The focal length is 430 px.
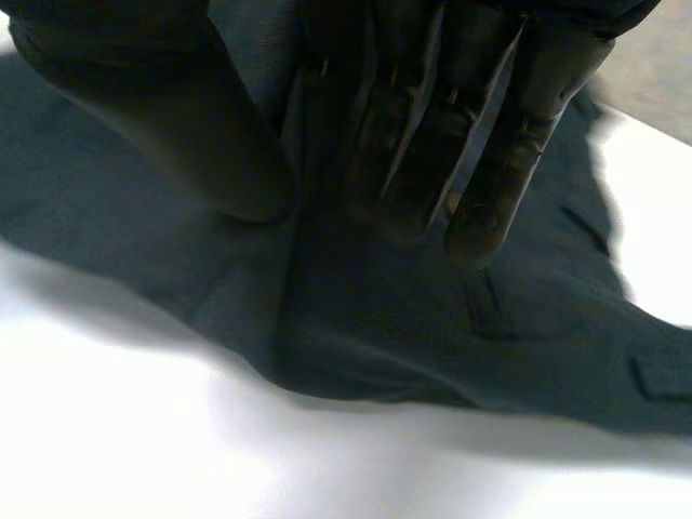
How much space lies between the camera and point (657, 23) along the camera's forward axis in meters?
0.629

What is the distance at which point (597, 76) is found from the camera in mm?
711

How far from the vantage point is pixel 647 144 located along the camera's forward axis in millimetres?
556

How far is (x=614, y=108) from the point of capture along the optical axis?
27.22 inches

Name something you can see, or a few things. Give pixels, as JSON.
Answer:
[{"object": "shorts", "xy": [433, 323]}]
